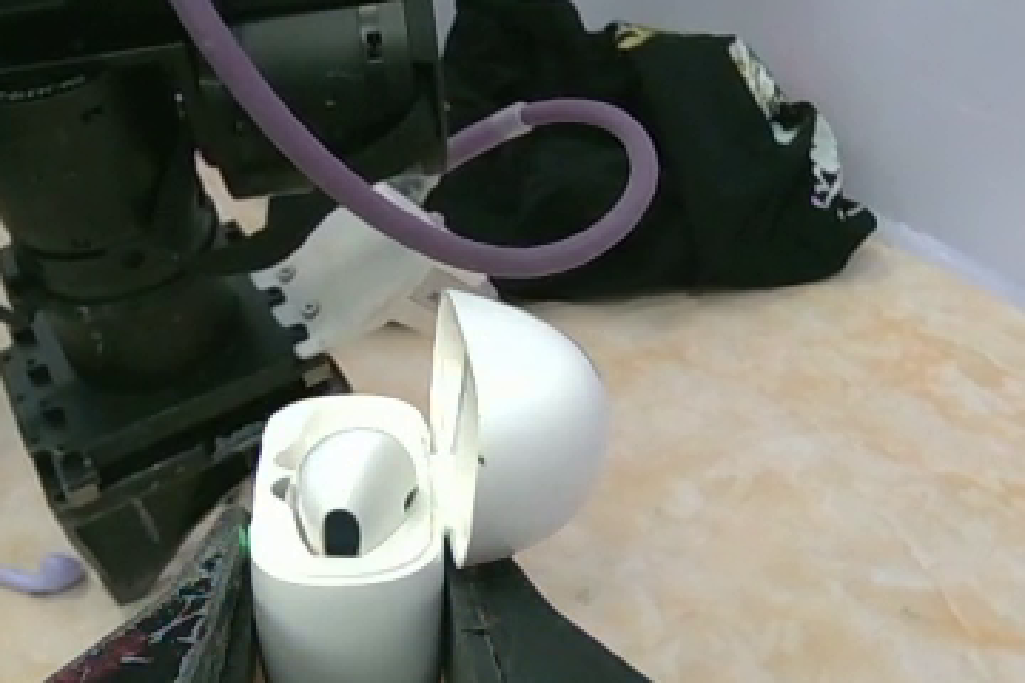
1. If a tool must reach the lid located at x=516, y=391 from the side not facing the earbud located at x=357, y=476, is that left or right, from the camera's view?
right
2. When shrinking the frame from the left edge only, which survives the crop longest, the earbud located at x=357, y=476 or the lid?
the lid
